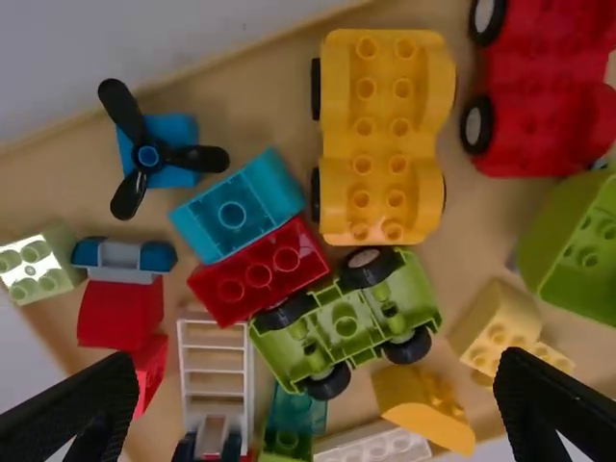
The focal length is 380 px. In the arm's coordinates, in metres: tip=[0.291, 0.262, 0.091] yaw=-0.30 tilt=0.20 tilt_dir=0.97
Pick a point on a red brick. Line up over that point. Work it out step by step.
Red brick: pixel (258, 272)
Going straight down, the gripper lands at: (305, 256)
Offset right in the image ≈ -0.023 m
Offset up in the image ≈ -0.007 m
Image right, in the arm's axes = (cos(yaw), sin(yaw)) = (cos(-0.30), sin(-0.30)) = (0.955, -0.296)
Image up, in the arm's axes = (-sin(yaw), cos(yaw)) = (0.296, 0.955)
Move = offset right · image right + offset up · image up = -0.023 · (0.955, -0.296) + (-0.007) · (0.296, 0.955) = (-0.024, 0.000) m
Target = tip + move = (0.291, 0.262) + (-0.024, 0.000) = (0.267, 0.262) m
Distance to move = √((-0.024)² + 0.000²) = 0.024 m
Lined up before the move (within 0.02 m)? 0.024 ≥ 0.02, so no
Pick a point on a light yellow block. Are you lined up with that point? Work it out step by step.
Light yellow block: pixel (500, 328)
Going straight down, the gripper lands at: (305, 256)
Offset right in the image ≈ 0.110 m
Offset up in the image ≈ -0.048 m
Image right, in the arm's axes = (cos(yaw), sin(yaw)) = (cos(-0.30), sin(-0.30)) = (0.955, -0.296)
Image up, in the arm's axes = (-sin(yaw), cos(yaw)) = (0.296, 0.955)
Move = offset right · image right + offset up · image up = 0.110 · (0.955, -0.296) + (-0.048) · (0.296, 0.955) = (0.091, -0.078) m
Target = tip + move = (0.291, 0.262) + (0.091, -0.078) = (0.382, 0.184) m
Distance to move = √(0.091² + (-0.078)²) = 0.120 m
Lined up (within 0.02 m)? 0.120 ≥ 0.02, so no
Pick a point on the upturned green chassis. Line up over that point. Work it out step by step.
Upturned green chassis: pixel (346, 326)
Going straight down, the gripper lands at: (305, 256)
Offset right in the image ≈ 0.021 m
Offset up in the image ≈ -0.042 m
Image right, in the arm's axes = (cos(yaw), sin(yaw)) = (cos(-0.30), sin(-0.30)) = (0.955, -0.296)
Image up, in the arm's axes = (-sin(yaw), cos(yaw)) = (0.296, 0.955)
Move = offset right · image right + offset up · image up = 0.021 · (0.955, -0.296) + (-0.042) · (0.296, 0.955) = (0.008, -0.046) m
Target = tip + move = (0.291, 0.262) + (0.008, -0.046) = (0.299, 0.216) m
Distance to move = √(0.008² + (-0.046)²) = 0.047 m
Lined up before the move (within 0.02 m)? 0.047 ≥ 0.02, so no
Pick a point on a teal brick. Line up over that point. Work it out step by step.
Teal brick: pixel (236, 206)
Going straight down, the gripper lands at: (305, 256)
Offset right in the image ≈ -0.032 m
Offset up in the image ≈ 0.026 m
Image right, in the arm's axes = (cos(yaw), sin(yaw)) = (cos(-0.30), sin(-0.30)) = (0.955, -0.296)
Image up, in the arm's axes = (-sin(yaw), cos(yaw)) = (0.296, 0.955)
Move = offset right · image right + offset up · image up = -0.032 · (0.955, -0.296) + 0.026 · (0.296, 0.955) = (-0.023, 0.034) m
Target = tip + move = (0.291, 0.262) + (-0.023, 0.034) = (0.268, 0.296) m
Distance to move = √((-0.023)² + 0.034²) = 0.041 m
Lined up before the move (within 0.02 m)? 0.041 ≥ 0.02, so no
